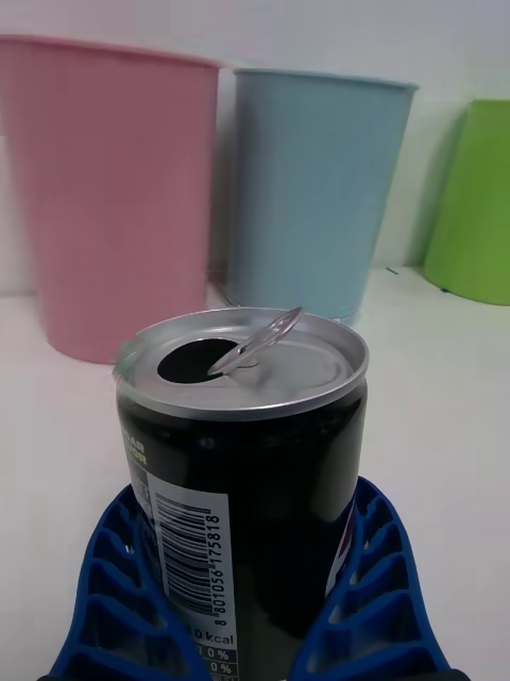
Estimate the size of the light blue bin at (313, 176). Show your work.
Real size: about 18.9 cm
Edge pixels: (303, 305), (326, 74)
Apparent size = sqrt((326 - 303)^2 + (305 - 74)^2) = 232 px
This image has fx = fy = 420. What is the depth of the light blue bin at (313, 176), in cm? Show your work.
Depth = focal length * real size / apparent size = 420 * 18.9 / 232 = 34.2 cm
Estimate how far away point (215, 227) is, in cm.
48.7
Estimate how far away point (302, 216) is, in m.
0.361
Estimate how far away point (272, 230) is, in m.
0.376
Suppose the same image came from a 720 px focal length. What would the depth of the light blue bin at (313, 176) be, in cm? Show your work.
Depth = focal length * real size / apparent size = 720 * 18.9 / 232 = 58.7 cm
